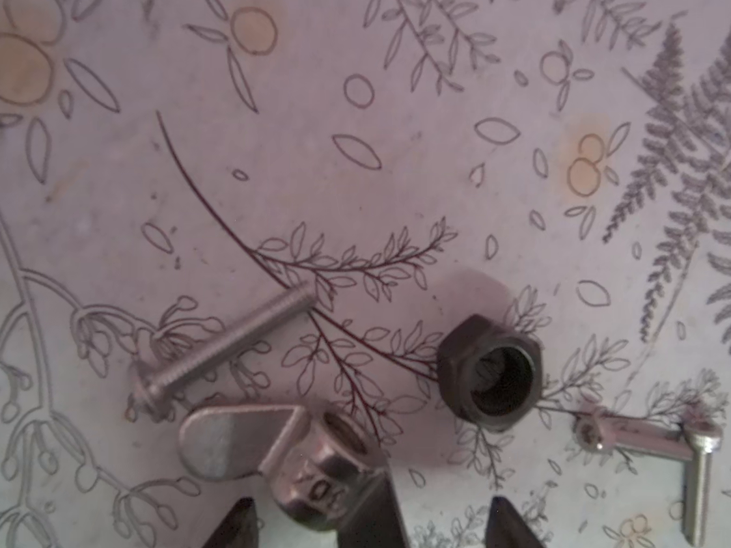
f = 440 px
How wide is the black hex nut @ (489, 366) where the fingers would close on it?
24 millimetres.
